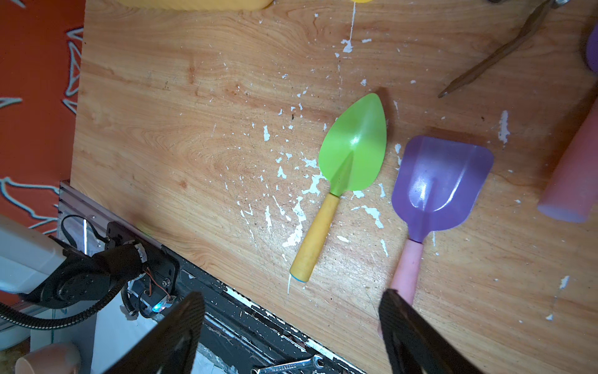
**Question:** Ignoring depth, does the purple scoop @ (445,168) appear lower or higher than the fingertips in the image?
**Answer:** higher

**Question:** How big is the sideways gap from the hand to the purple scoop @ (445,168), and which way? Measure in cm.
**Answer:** right 15.0 cm

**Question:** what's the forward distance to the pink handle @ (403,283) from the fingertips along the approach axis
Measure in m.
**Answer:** 0.090 m

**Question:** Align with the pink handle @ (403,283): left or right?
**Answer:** right

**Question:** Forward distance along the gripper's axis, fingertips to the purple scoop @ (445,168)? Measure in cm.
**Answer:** 13.1 cm

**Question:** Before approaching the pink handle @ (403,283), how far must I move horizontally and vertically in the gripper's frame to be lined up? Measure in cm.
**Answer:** right 11.5 cm; down 9.8 cm

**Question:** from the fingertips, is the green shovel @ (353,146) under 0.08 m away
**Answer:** no

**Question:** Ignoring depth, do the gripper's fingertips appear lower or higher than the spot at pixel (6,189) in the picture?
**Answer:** lower

